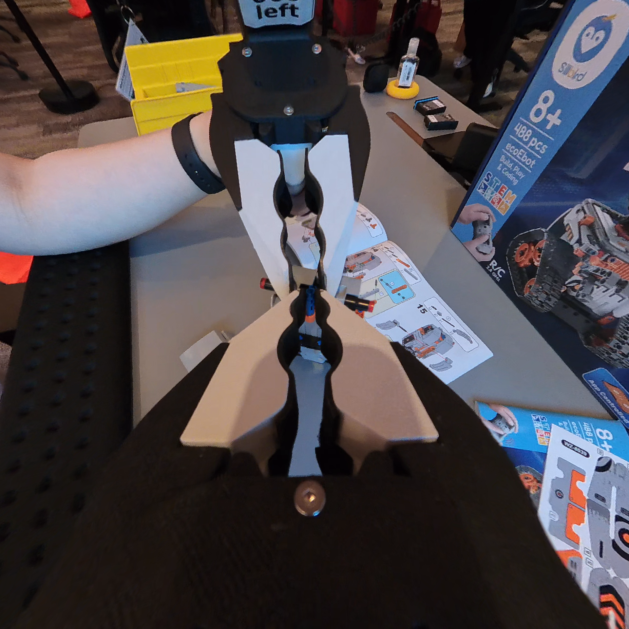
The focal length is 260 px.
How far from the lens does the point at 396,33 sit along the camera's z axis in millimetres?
2334

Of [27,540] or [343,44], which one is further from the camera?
[343,44]

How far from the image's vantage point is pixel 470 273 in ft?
1.080

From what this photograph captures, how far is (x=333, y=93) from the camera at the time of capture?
6.02 inches

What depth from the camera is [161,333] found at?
0.284 meters

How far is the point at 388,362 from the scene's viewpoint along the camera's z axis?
0.087 meters

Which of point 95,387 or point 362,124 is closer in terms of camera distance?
point 362,124

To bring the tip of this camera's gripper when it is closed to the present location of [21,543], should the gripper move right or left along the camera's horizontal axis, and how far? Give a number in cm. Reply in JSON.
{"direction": "left", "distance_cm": 19.6}

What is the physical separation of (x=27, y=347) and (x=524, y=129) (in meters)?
0.507

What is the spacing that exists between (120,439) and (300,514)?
0.243 m

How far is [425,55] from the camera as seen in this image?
7.645 ft

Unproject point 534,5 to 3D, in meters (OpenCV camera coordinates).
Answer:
(1.473, -2.070, 1.769)

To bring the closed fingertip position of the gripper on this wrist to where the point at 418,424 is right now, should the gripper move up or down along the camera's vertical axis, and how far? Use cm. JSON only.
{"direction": "down", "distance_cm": 4.1}

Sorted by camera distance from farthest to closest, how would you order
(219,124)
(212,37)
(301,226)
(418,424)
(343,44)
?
(343,44) > (212,37) > (301,226) > (219,124) > (418,424)

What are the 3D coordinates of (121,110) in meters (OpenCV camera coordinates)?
(-1.486, -1.569, 2.033)

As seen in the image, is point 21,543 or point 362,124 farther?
point 21,543

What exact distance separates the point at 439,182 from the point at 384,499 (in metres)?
0.487

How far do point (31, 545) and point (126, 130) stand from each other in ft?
2.052

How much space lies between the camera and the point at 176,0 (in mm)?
1160

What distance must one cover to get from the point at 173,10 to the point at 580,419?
1.951 metres

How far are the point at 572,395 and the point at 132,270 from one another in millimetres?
499

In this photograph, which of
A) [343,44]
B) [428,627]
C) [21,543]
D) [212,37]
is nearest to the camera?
[428,627]

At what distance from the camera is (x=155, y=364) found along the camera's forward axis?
0.267 meters

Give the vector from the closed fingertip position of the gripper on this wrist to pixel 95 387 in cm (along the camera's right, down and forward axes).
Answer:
(-19.3, 7.8, 8.1)

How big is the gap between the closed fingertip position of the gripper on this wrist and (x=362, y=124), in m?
0.103

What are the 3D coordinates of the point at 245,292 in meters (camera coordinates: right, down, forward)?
(-0.082, -0.026, 0.313)

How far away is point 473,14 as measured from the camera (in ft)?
5.756
